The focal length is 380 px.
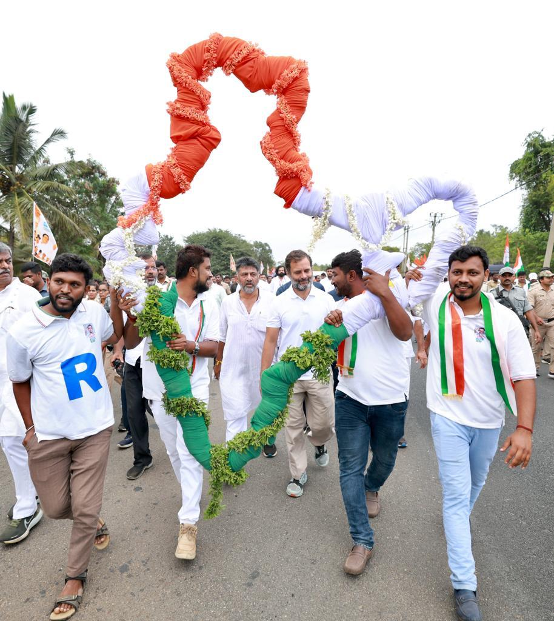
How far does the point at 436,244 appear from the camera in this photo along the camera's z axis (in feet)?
9.18

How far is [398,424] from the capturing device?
296 centimetres

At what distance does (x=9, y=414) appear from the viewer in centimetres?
327

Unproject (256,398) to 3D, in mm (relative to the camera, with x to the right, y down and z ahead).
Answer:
(-228, 962, 4141)

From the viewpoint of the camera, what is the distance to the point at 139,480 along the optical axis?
13.2 feet

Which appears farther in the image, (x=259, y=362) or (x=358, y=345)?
(x=259, y=362)

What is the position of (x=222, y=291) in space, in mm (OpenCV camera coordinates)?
(-1350, -470, 9344)

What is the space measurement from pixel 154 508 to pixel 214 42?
3.85 m

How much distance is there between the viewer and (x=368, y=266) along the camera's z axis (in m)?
2.73

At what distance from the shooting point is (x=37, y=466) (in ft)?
8.55

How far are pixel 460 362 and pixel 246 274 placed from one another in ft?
7.95

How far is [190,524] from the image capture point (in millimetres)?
2924

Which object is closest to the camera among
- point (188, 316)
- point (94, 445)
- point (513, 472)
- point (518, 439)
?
point (518, 439)

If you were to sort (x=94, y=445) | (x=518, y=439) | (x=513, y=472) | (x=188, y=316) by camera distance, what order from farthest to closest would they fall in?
(x=513, y=472) > (x=188, y=316) > (x=94, y=445) > (x=518, y=439)

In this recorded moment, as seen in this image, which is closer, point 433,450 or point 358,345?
point 358,345

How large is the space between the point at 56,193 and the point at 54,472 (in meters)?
19.7

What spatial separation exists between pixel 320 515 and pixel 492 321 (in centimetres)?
219

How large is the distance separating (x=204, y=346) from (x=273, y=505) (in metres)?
1.61

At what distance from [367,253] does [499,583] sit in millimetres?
2387

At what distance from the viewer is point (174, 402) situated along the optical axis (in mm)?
2883

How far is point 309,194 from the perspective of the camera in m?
2.68

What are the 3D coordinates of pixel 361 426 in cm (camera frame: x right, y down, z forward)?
(65, 89, 293)

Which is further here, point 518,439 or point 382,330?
point 382,330
